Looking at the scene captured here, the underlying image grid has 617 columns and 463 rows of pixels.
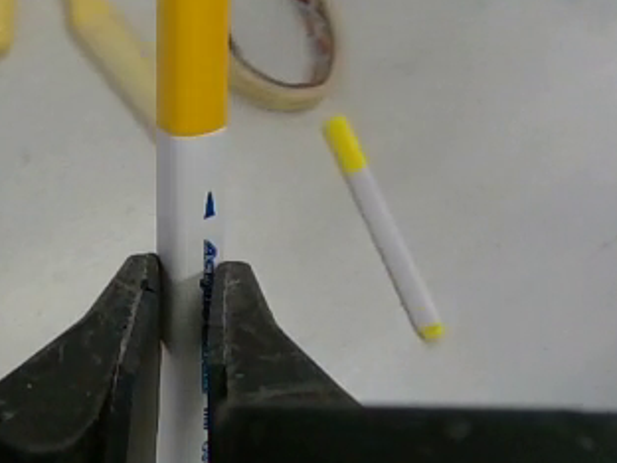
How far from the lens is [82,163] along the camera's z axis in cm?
35.2

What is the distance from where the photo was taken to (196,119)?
129 millimetres

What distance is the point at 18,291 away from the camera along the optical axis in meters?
0.326

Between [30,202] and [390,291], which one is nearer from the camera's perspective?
[30,202]

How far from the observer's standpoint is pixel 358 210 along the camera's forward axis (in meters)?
0.406

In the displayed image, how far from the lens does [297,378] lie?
8.9 cm

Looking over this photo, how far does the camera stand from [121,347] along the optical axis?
0.318 feet

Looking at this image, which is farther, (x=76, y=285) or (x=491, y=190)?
(x=491, y=190)

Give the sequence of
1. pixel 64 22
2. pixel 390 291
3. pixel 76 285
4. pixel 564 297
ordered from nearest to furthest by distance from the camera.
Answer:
pixel 76 285
pixel 64 22
pixel 390 291
pixel 564 297

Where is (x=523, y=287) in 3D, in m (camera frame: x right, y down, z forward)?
(0.114, 0.030, 0.434)

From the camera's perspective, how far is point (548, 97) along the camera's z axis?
0.480 meters

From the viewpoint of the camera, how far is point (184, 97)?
127 millimetres

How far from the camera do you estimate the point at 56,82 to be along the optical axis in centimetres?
35.7

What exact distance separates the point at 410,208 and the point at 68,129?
181 millimetres

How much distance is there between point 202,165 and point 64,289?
22.4 cm

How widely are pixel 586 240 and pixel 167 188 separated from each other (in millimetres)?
374

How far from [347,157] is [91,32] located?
143 millimetres

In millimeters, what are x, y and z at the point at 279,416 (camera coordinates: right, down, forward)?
(-1, 8, 35)

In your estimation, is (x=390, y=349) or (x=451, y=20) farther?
(x=451, y=20)

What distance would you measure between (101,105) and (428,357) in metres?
0.203

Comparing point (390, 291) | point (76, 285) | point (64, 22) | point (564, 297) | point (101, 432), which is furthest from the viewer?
point (564, 297)

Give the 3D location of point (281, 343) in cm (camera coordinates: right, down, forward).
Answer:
(-0.4, 1.4, 10.2)
